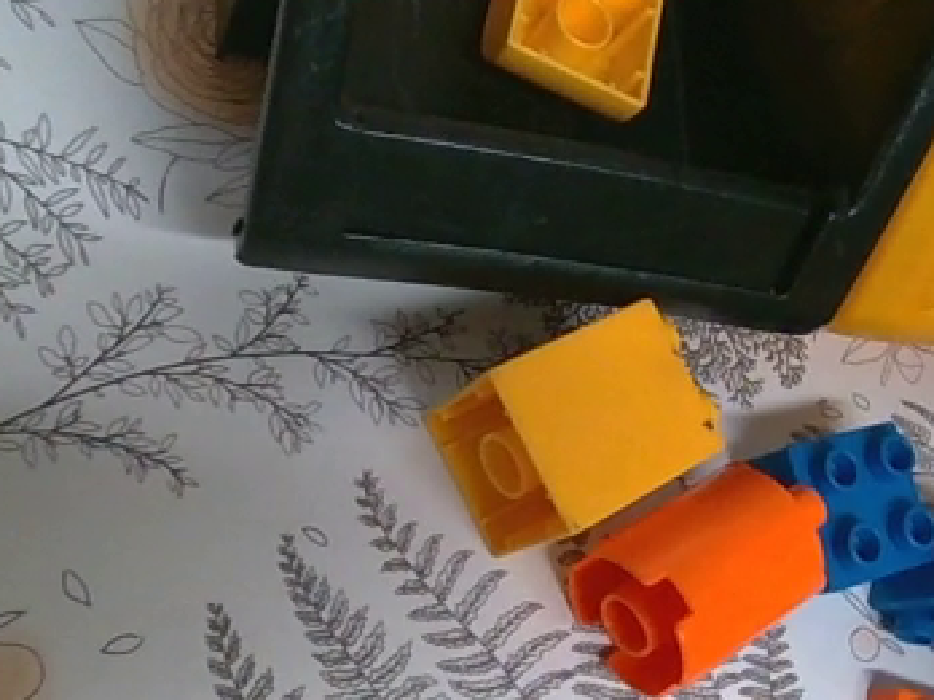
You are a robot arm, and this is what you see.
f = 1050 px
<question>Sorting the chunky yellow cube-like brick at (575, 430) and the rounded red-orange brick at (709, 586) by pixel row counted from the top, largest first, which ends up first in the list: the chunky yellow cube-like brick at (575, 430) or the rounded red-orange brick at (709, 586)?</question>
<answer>the rounded red-orange brick</answer>
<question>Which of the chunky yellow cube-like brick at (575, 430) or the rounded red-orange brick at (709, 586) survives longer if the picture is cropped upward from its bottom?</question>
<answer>the chunky yellow cube-like brick</answer>
